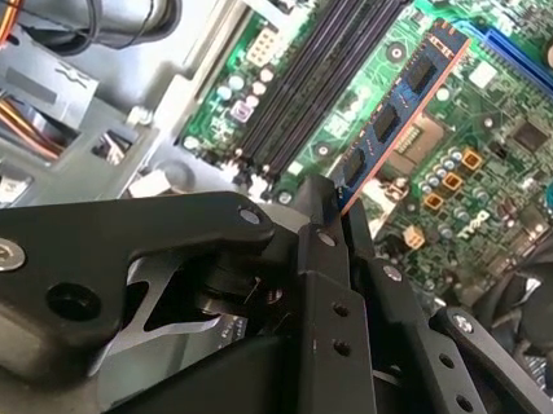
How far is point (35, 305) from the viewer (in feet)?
0.223

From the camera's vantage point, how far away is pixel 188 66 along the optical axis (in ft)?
1.067

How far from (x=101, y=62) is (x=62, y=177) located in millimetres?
105

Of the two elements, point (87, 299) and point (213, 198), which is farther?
point (213, 198)

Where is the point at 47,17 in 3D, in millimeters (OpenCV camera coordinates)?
(-134, -111, 309)

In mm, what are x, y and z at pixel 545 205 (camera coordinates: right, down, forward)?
(184, -1, 338)

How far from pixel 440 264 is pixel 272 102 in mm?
174

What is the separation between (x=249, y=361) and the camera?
79 millimetres

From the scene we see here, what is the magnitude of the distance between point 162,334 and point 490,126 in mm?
279

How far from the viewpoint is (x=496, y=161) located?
0.330 meters

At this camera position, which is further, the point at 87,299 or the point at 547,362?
the point at 547,362

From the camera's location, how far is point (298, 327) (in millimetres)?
84

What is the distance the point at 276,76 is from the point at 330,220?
18.8 cm

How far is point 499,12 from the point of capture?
0.285m

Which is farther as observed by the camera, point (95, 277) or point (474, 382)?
point (474, 382)

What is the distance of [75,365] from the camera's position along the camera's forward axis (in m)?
0.069

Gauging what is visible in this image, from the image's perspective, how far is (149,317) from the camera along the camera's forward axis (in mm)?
103

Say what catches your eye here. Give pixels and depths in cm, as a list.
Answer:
- ram [402, 109]: 13.6 cm
